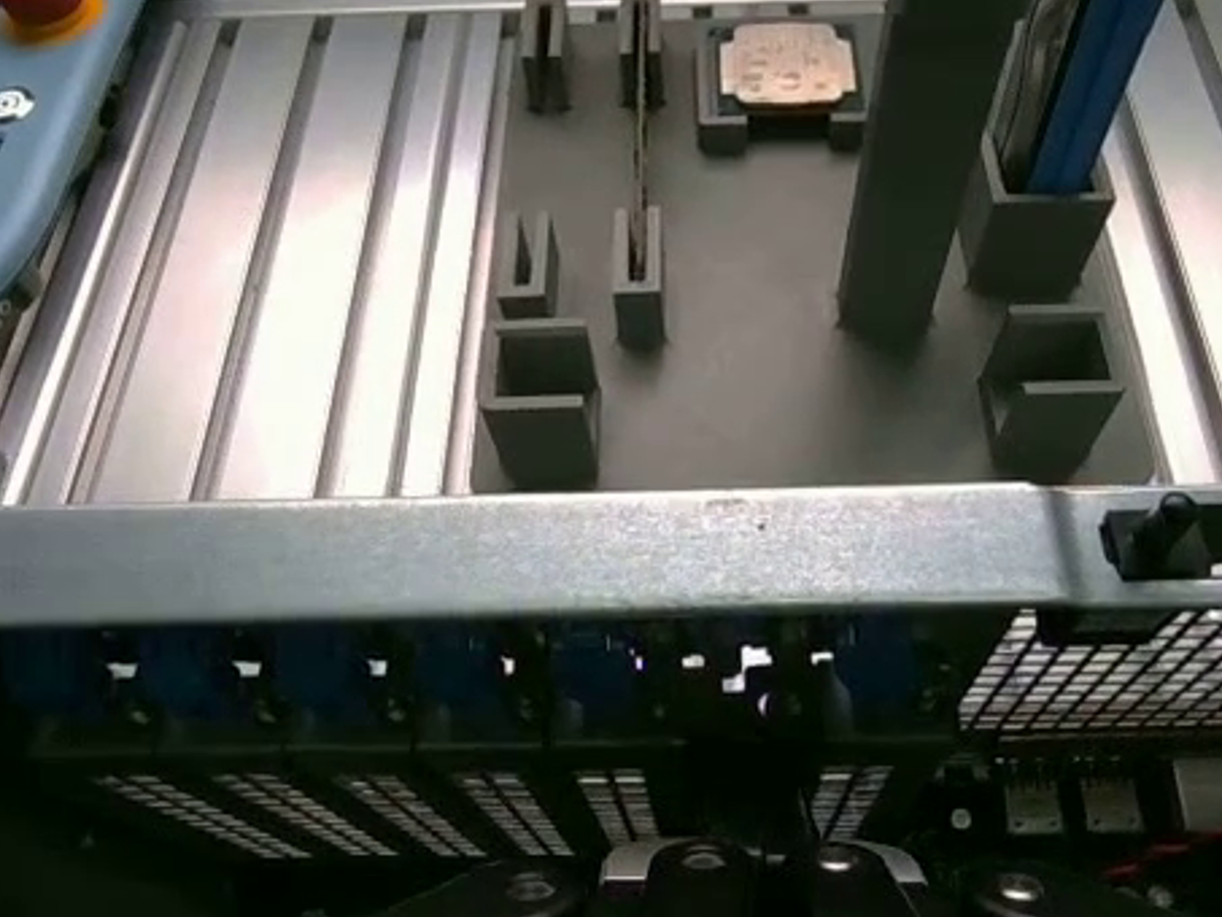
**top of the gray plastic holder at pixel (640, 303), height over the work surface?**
0.029 metres

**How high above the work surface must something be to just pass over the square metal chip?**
0.021 metres

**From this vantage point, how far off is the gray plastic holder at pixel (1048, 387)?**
0.294 metres

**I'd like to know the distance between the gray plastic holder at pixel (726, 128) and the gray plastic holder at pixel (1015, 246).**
0.114 metres

